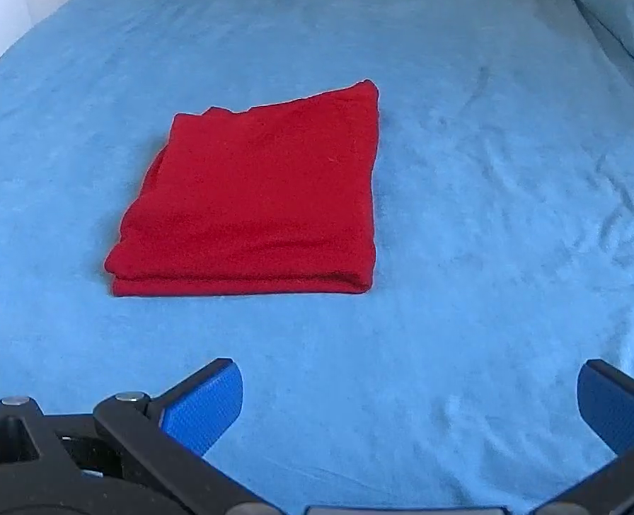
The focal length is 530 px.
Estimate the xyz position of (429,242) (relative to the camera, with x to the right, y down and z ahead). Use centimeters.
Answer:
(9.0, -1.2, 41.4)

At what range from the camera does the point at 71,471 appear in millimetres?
66

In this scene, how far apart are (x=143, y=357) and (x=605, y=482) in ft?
1.125

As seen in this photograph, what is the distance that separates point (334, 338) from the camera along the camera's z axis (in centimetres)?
35.4

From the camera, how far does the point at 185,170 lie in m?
0.485

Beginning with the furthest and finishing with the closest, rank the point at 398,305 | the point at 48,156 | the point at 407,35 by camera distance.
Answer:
the point at 407,35 → the point at 48,156 → the point at 398,305

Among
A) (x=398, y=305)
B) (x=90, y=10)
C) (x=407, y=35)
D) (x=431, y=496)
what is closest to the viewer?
(x=431, y=496)

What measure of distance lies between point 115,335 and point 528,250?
1.080ft

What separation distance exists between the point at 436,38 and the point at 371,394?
0.634 meters

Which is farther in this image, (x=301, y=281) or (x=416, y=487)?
(x=301, y=281)

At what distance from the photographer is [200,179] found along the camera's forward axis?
476 mm

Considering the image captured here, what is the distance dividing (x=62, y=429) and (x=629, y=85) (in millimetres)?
730

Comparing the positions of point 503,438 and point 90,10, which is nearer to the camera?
point 503,438

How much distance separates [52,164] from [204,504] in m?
0.616

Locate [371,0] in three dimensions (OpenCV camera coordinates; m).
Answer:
(0.091, -0.498, 0.925)

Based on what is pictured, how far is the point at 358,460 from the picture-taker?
28.8 cm

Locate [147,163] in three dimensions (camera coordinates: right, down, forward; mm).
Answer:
(-188, -102, 549)

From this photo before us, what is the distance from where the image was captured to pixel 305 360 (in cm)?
34.4

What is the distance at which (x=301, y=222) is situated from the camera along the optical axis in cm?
42.4

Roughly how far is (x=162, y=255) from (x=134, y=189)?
0.448ft

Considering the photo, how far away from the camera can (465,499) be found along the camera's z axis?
261 millimetres

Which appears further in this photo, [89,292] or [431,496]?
[89,292]

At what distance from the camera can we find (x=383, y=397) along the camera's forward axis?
31.7 cm
